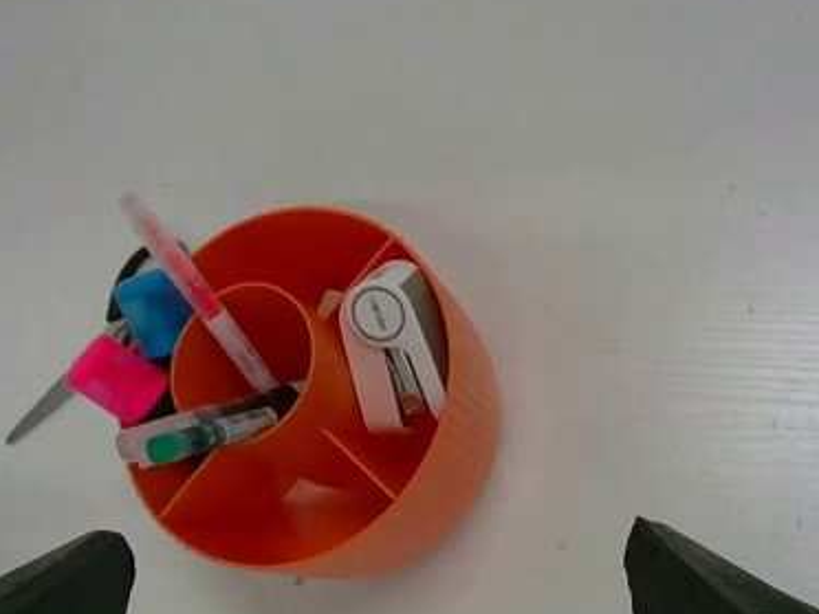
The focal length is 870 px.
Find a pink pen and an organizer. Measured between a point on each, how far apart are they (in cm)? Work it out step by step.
Pink pen: at (186, 273), depth: about 31.0 cm
Organizer: at (318, 498), depth: about 37.7 cm
Difference across the image: about 9.4 cm
Depth difference = 37.7 - 31.0 = 6.7 cm
Distance = sqrt(difference across the image^2 + depth difference^2) = sqrt(9.4^2 + 6.7^2) = 11.5 cm
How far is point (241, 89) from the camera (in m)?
0.509
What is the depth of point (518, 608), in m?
0.383
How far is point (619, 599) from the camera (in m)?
0.368
